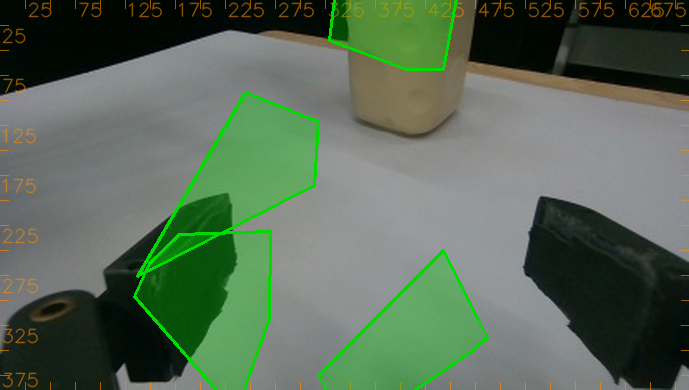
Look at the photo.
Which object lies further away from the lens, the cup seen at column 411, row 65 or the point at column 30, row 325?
cup seen at column 411, row 65
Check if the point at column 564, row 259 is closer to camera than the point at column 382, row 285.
yes
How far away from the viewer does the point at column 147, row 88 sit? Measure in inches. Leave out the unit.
17.0
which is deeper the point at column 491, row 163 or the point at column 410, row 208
point at column 491, row 163
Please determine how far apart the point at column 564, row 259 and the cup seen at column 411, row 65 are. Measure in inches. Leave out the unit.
8.2
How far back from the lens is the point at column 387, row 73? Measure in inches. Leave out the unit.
10.8
